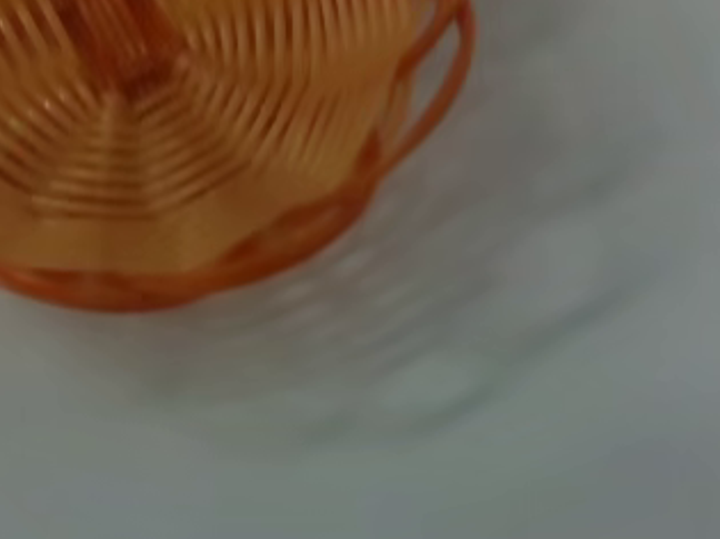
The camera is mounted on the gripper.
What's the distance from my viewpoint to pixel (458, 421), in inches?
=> 9.6 inches
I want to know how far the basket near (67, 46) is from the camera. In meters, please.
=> 0.255 meters
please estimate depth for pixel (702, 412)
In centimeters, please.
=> 24.8 centimeters
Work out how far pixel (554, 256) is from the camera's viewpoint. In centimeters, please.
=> 25.5 centimeters
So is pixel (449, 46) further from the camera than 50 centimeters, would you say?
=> no
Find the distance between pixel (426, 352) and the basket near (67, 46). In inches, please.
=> 3.4 inches
